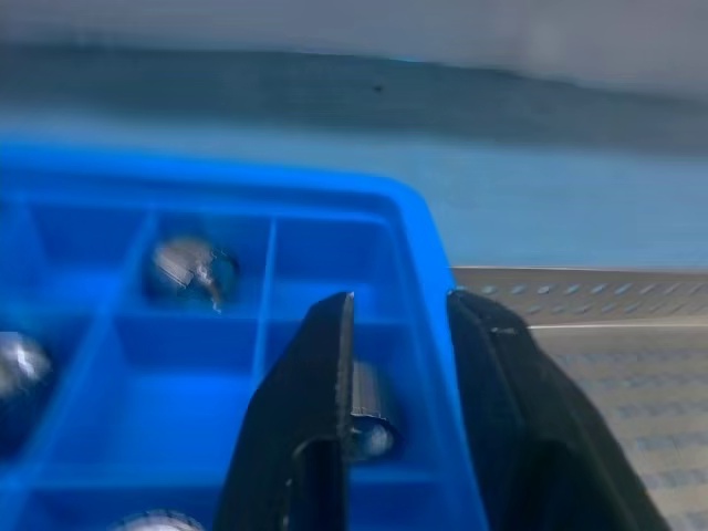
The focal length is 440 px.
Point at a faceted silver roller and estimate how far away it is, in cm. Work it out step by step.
Position in the image: (188, 268)
Edge pixels: (152, 259), (235, 281)
Apparent span = sqrt((235 - 152)^2 + (281 - 259)^2) = 86 px
True span: about 3.5 cm
Depth = focal length * true span / apparent span = 440 * 3.5 / 86 = 17.9 cm
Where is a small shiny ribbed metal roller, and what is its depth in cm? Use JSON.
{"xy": [377, 426], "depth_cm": 14.0}
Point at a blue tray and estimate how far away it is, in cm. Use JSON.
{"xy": [114, 347], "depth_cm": 14.8}
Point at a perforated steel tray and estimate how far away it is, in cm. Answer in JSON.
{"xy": [625, 332], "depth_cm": 24.5}
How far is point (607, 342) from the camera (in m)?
0.24
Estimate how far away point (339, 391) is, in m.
0.07
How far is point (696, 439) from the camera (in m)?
0.20
